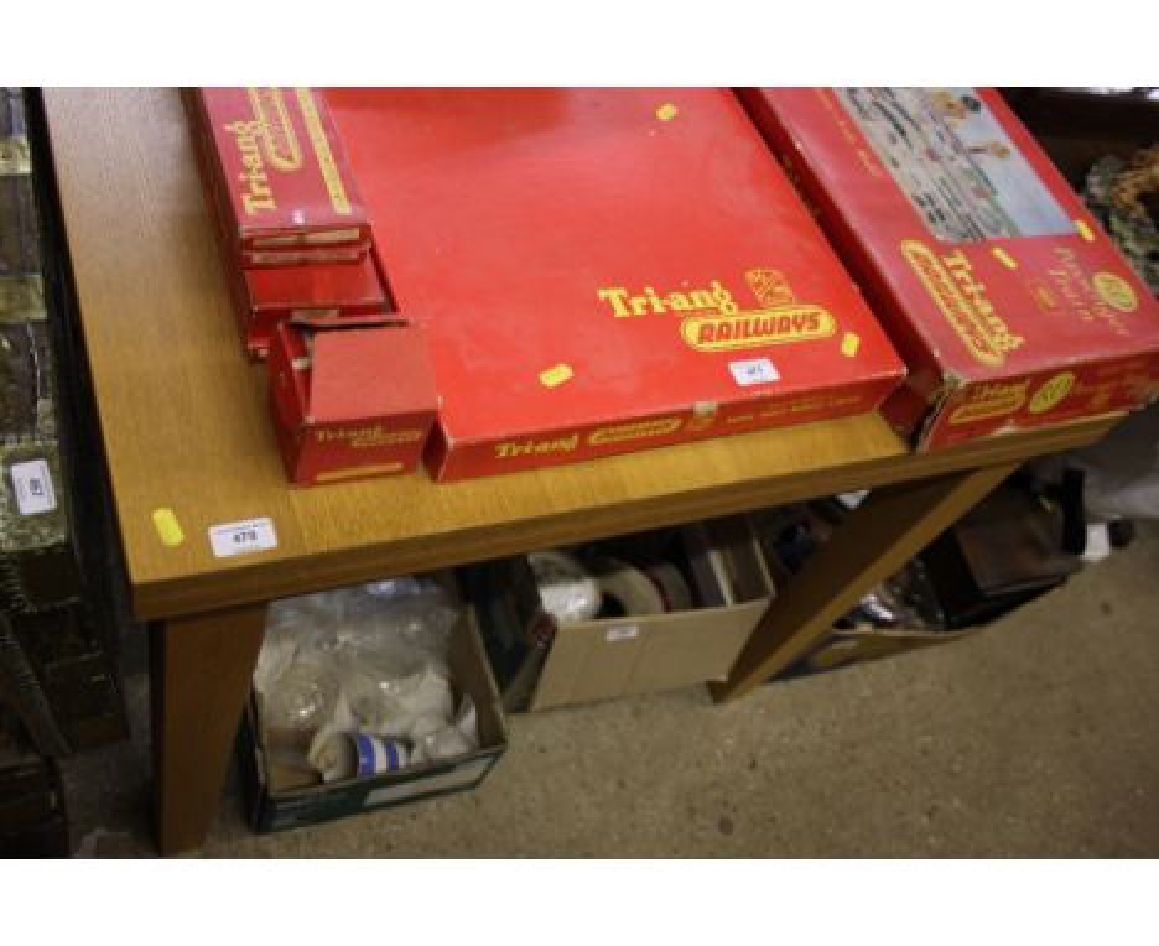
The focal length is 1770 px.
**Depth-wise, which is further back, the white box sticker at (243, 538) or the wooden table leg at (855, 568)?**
the wooden table leg

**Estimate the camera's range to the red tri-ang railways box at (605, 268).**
4.9ft

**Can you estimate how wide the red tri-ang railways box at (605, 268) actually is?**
1.1ft

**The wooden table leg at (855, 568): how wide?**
0.2ft

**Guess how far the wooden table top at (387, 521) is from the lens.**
4.4ft

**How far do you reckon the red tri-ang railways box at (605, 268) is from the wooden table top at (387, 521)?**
1.0ft

